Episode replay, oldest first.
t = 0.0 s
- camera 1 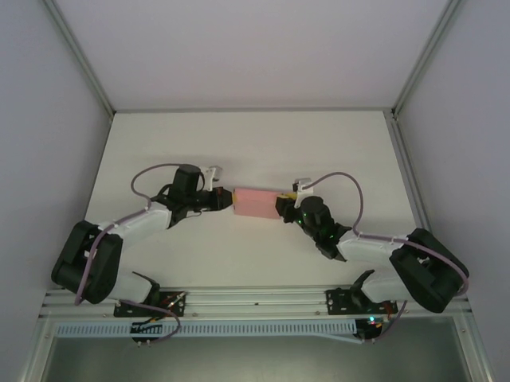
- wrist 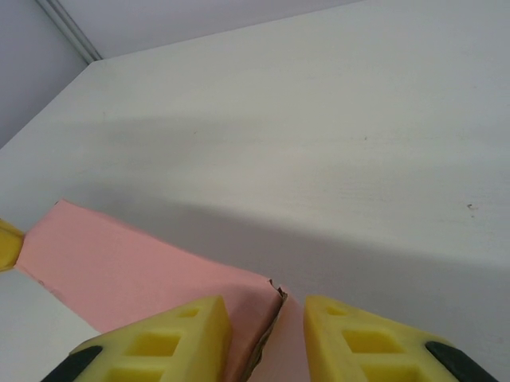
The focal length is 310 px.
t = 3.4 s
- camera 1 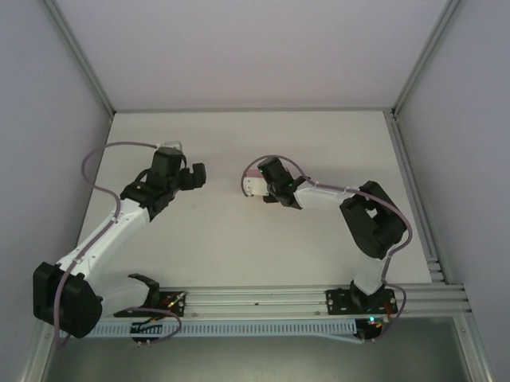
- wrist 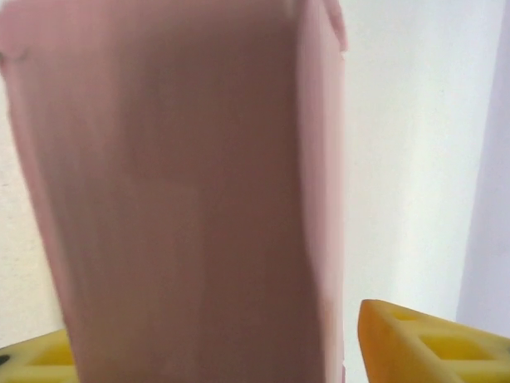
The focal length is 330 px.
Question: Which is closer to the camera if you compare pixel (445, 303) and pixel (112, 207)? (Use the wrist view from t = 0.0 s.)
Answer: Pixel (445, 303).

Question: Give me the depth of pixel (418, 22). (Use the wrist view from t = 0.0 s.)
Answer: About 33.2 cm.

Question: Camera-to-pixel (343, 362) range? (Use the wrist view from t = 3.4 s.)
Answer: About 23.3 cm.

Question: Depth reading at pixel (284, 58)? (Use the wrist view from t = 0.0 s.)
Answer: About 38.8 cm.

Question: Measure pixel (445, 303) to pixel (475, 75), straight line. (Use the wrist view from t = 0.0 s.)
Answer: About 19.9 cm.

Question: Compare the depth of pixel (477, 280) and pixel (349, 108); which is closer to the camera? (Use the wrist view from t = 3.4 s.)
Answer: Pixel (349, 108).

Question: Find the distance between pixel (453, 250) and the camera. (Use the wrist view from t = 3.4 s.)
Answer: About 34.4 cm.

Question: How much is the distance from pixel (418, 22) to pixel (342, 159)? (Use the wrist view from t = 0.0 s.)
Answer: About 20.5 cm.

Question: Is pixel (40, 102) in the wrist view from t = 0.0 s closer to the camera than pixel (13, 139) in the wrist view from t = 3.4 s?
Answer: No.

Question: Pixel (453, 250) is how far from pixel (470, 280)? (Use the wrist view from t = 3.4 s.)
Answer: About 7.3 cm.

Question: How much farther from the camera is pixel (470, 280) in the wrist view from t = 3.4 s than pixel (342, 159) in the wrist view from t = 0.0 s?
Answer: 13.1 cm.

